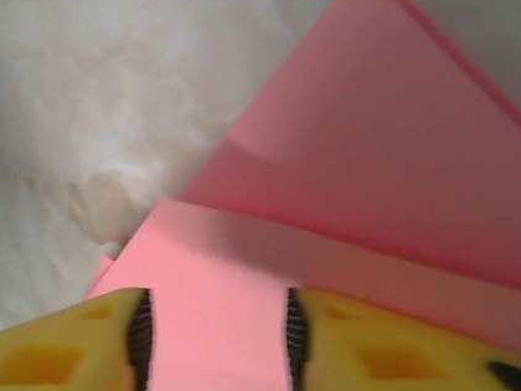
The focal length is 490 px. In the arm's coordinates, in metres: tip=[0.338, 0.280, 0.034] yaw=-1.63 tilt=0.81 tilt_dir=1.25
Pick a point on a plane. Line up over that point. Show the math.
Plane: pixel (378, 159)
Spot straight below the gripper: (284, 271)
Gap right in the image ≈ 0.019 m
Gap up in the image ≈ 0.030 m
Image right, in the arm's axes = (cos(yaw), sin(yaw)) = (cos(-1.63), sin(-1.63)) = (-0.059, -0.998)
Image up, in the arm's axes = (-sin(yaw), cos(yaw)) = (0.998, -0.059)
Move = gap right × image right + gap up × image up = 0.019 × (-0.059, -0.998) + 0.030 × (0.998, -0.059) = (0.029, -0.021) m
Target = tip + move = (0.338, 0.280) + (0.029, -0.021) = (0.367, 0.259) m
Distance to move = √(0.029² + (-0.021)²) = 0.036 m
Already lined up (within 0.02 m)? 0.036 ≥ 0.02, so no
